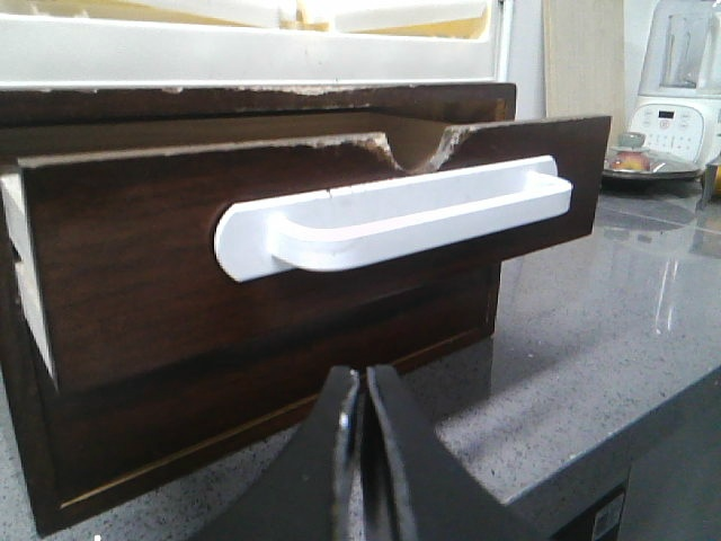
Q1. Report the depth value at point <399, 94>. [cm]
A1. 34.3 centimeters

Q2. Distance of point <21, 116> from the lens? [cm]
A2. 22.4 centimeters

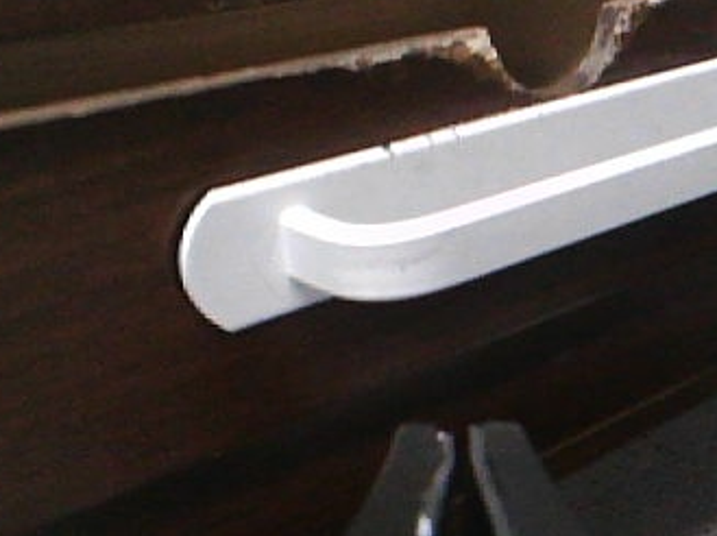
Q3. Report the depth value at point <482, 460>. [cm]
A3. 10.2 centimeters

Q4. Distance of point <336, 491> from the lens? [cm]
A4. 35.0 centimeters

